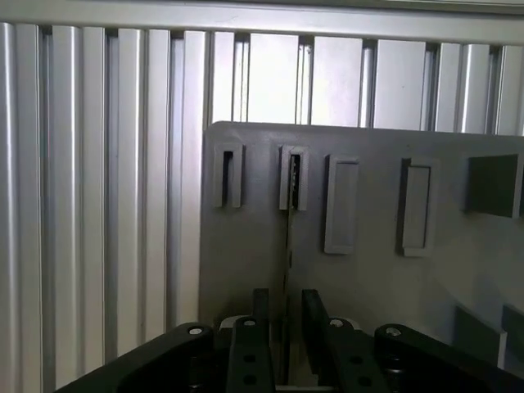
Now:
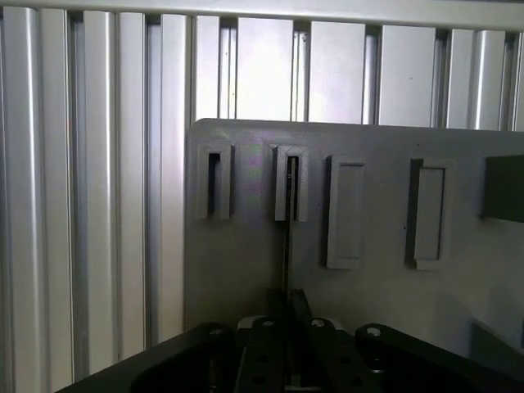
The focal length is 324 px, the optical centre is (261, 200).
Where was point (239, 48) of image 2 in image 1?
[251, 60]
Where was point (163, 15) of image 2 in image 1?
[186, 32]
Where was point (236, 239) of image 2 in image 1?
[245, 226]
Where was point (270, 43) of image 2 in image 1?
[278, 56]
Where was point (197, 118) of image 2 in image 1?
[214, 121]
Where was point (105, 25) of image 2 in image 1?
[136, 41]
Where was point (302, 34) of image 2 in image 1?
[307, 47]
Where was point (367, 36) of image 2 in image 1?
[364, 49]
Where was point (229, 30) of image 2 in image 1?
[243, 44]
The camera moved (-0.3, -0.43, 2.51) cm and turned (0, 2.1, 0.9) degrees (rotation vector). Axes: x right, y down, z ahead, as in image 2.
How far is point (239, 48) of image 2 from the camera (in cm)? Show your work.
Match in image 1: (251, 60)
Lens distortion: small
With the camera's turn undone = (251, 60) rotated by (0, -2.1, -0.9) degrees = (237, 60)
Parallax in y = 60 - 48 = 12 px
Pixels from centre = 60 - 200 = -140 px
Depth = (focal length * move down - pixels from centre * move ahead) / parallax = (324 * (-0.43) - (-140) * 2.51) / 12 = (-139.32 - (-351.4)) / 12 = 212.08 / 12 = 17.7 cm
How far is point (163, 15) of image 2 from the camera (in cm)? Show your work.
Match in image 1: (186, 32)
Lens distortion: small
With the camera's turn undone = (186, 32) rotated by (0, -2.1, -0.9) degrees = (171, 32)
Parallax in y = 32 - 15 = 17 px
Pixels from centre = 32 - 200 = -168 px
Depth = (focal length * move down - pixels from centre * move ahead) / parallax = (324 * (-0.43) - (-168) * 2.51) / 17 = (-139.32 - (-421.68)) / 17 = 282.36 / 17 = 16.6 cm
